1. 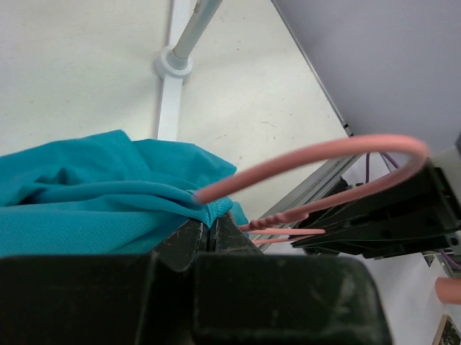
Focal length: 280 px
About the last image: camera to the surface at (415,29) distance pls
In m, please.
0.572
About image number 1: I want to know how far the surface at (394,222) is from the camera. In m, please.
0.228
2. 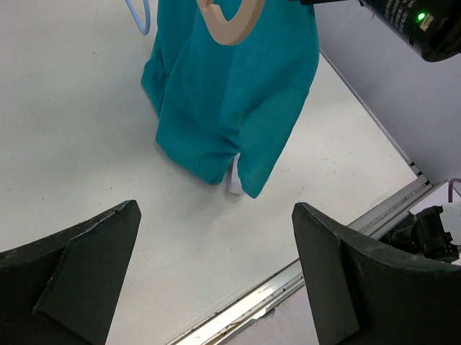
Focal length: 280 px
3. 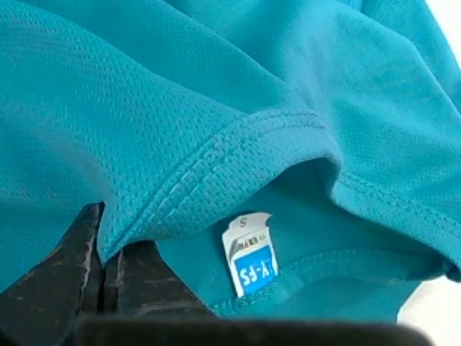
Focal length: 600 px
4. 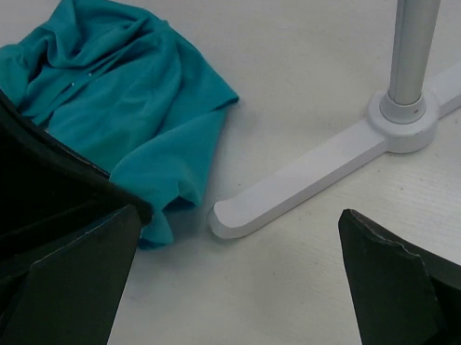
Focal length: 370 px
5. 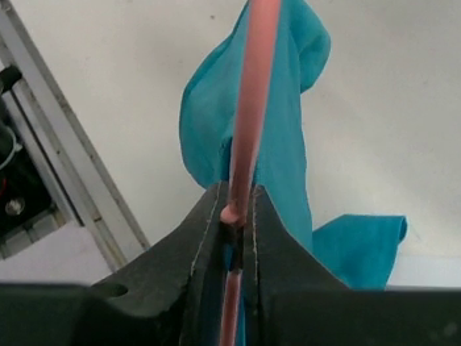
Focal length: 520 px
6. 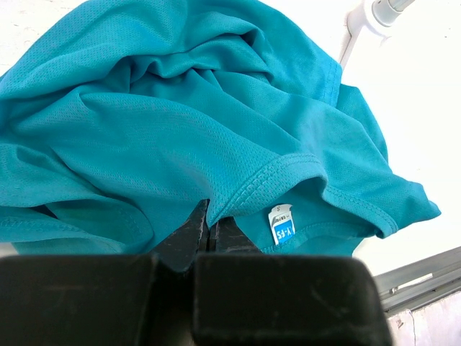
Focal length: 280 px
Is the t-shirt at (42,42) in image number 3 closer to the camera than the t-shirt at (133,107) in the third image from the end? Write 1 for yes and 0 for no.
1
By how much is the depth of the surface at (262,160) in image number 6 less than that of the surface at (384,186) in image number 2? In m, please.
0.519
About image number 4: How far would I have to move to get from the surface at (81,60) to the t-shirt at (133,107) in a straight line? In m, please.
0.104
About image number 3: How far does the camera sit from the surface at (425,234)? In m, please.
0.223
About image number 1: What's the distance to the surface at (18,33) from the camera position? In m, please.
0.364
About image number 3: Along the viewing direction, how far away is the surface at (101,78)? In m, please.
0.151
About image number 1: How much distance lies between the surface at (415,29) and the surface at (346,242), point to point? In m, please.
0.552
